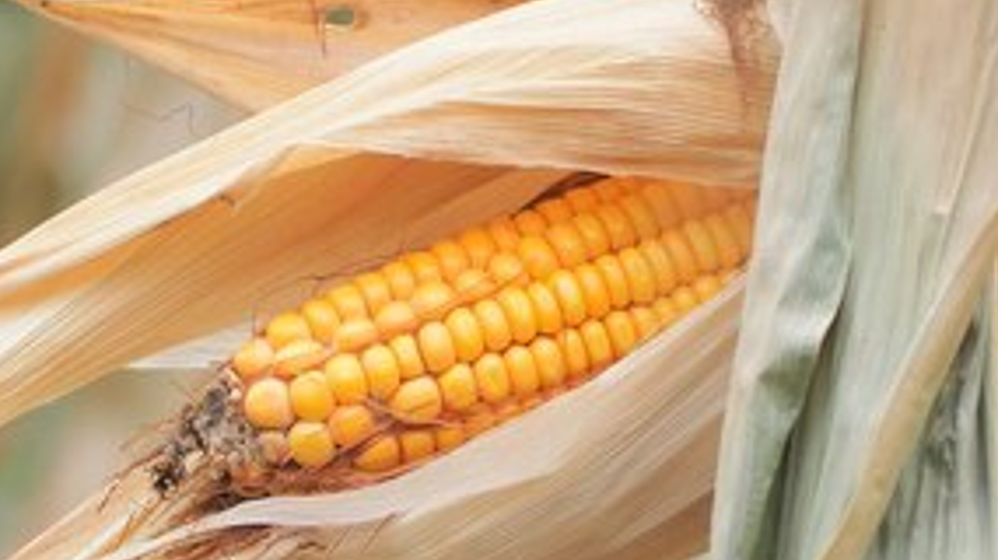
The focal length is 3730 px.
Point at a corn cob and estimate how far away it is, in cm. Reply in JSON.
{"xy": [463, 334], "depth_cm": 67.6}
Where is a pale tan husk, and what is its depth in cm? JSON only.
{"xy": [302, 208], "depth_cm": 70.9}
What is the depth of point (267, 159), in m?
0.684
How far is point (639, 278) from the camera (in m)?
0.692
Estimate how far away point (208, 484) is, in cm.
67.9
